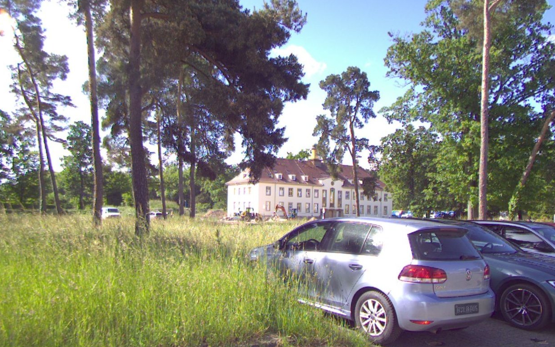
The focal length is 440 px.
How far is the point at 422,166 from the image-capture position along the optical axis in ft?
256

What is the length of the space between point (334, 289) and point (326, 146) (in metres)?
59.0

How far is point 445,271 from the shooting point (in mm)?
5143

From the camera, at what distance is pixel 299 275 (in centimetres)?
587

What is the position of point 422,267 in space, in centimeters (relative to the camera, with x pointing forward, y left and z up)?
(514, -165, -104)

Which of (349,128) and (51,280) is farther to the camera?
(349,128)

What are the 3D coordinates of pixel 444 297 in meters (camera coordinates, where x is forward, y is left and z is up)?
(5.05, -1.88, -1.35)

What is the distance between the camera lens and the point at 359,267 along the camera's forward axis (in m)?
5.48

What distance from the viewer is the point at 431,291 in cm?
505

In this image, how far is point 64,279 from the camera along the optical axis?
4.27 meters

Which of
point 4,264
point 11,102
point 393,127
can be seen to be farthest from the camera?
point 393,127

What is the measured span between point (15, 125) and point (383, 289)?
2148 inches

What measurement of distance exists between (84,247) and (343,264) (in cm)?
322

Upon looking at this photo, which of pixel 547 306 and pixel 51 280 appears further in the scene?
pixel 547 306

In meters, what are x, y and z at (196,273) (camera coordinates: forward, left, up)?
(5.11, 0.96, -1.14)

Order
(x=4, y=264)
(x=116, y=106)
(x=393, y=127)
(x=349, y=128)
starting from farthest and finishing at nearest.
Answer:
(x=393, y=127)
(x=349, y=128)
(x=116, y=106)
(x=4, y=264)

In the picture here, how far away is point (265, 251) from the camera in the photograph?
6.77 metres

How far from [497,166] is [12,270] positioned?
56120 millimetres

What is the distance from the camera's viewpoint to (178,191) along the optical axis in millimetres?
38909

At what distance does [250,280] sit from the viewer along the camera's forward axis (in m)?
5.45

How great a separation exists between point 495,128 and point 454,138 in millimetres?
8278

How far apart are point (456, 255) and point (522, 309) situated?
223 cm
